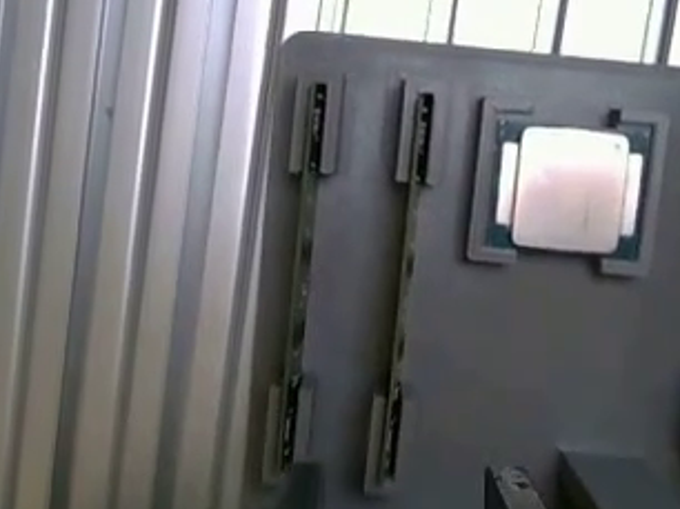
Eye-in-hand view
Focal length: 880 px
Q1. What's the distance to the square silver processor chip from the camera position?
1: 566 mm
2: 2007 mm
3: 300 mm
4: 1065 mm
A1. 3

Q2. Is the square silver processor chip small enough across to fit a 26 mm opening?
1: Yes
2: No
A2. 2

